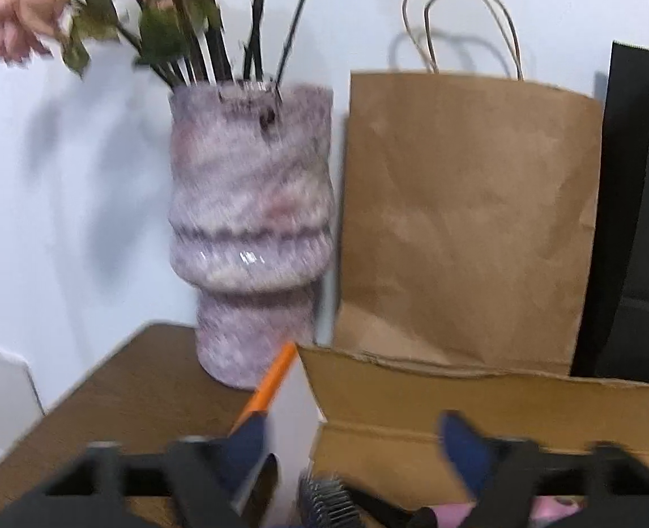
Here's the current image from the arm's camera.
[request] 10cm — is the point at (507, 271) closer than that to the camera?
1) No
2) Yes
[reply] 1
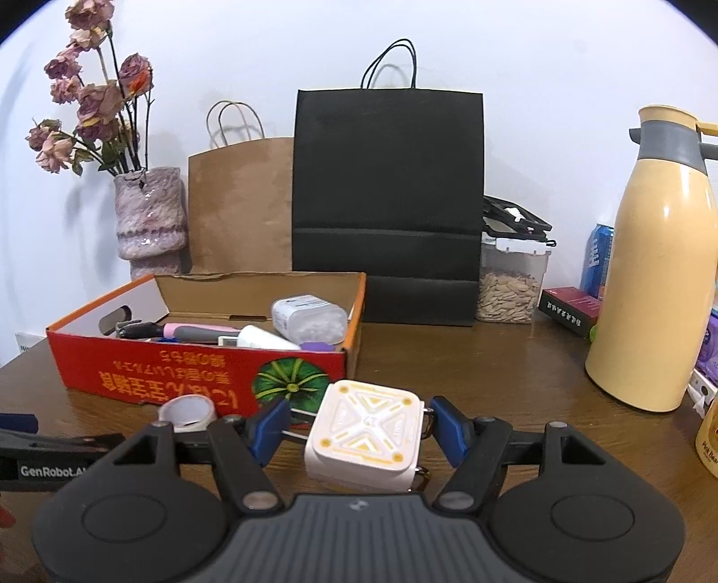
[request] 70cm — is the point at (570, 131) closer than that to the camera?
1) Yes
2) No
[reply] 1
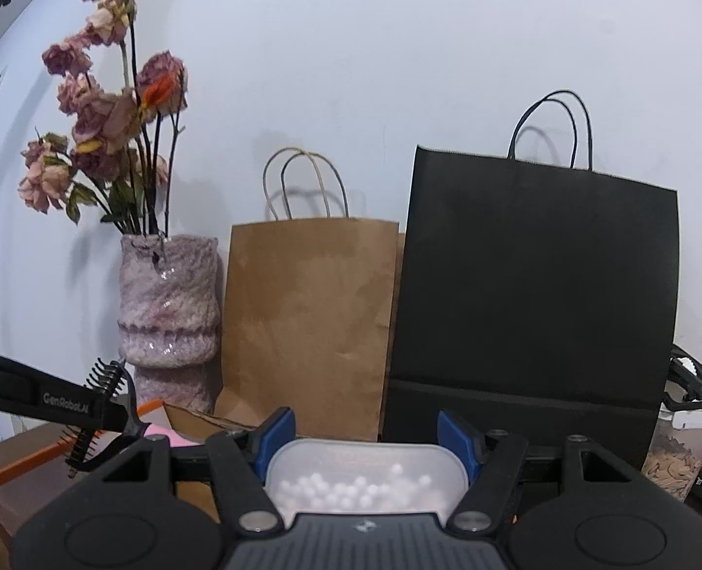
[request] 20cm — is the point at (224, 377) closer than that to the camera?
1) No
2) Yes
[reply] 1
